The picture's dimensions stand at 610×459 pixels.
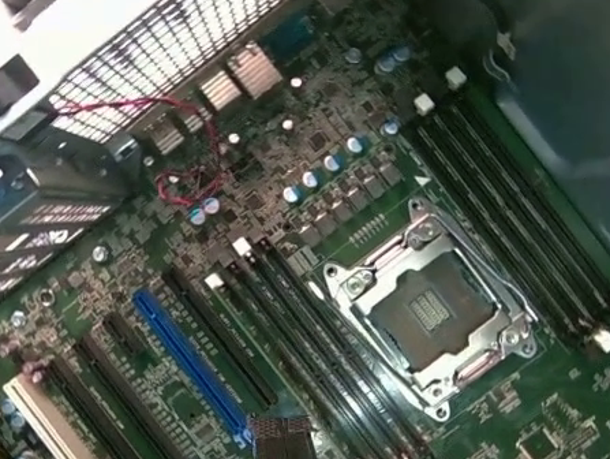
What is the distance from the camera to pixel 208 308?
11.32 inches

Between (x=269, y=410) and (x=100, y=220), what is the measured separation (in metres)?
0.137

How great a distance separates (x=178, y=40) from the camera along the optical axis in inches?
8.03

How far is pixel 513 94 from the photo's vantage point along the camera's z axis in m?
0.276

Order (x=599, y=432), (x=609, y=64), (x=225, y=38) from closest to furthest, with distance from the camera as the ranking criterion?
1. (x=609, y=64)
2. (x=225, y=38)
3. (x=599, y=432)

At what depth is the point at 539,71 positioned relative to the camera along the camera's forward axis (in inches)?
9.53

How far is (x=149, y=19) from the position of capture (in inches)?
6.81

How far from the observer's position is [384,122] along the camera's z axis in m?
0.285

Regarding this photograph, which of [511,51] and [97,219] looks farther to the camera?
[97,219]

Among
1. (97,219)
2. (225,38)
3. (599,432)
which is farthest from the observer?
(599,432)

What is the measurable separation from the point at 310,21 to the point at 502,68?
98 millimetres

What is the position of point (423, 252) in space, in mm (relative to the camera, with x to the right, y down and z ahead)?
(60, 12, 283)

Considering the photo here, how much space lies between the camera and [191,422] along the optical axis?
289 millimetres

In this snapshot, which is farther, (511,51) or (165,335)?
(165,335)

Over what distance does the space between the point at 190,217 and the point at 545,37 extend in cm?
18.3

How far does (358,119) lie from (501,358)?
145 millimetres

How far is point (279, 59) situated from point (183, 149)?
7.0cm

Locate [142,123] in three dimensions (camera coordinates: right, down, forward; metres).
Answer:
(-0.080, -0.052, 0.259)

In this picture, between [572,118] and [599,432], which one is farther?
[599,432]

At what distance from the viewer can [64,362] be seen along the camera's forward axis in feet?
0.933

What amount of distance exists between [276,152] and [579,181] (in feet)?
0.498

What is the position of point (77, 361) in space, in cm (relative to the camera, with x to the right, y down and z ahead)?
(-12.6, 7.3, 28.6)

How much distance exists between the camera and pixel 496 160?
291 millimetres
